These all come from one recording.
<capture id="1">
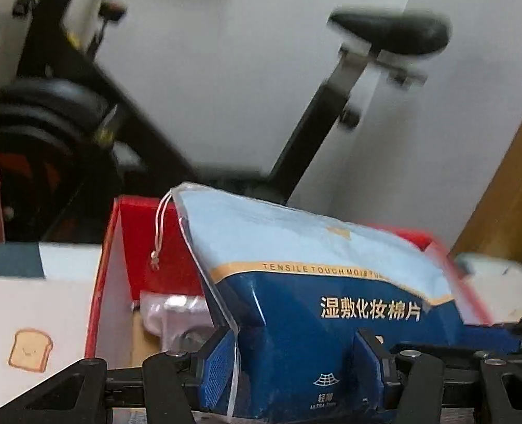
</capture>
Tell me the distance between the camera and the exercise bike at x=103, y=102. approx. 0.682 metres
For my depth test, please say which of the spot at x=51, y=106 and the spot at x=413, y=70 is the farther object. the spot at x=413, y=70
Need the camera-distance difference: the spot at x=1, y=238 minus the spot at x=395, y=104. approx. -0.343 metres
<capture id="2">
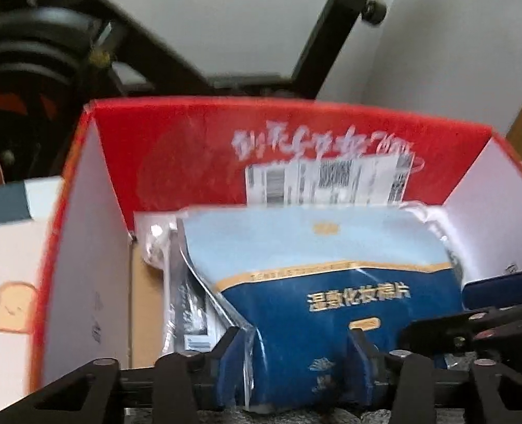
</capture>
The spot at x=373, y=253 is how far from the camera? approx. 0.211 metres
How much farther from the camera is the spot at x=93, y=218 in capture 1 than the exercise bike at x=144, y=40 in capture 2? 0.164 metres
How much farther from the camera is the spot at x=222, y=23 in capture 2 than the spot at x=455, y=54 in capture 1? 0.134 metres
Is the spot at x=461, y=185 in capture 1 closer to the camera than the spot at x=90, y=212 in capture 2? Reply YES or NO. NO
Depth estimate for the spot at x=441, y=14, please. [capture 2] approx. 0.725 metres
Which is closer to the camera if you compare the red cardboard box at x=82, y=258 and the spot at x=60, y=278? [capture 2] the spot at x=60, y=278
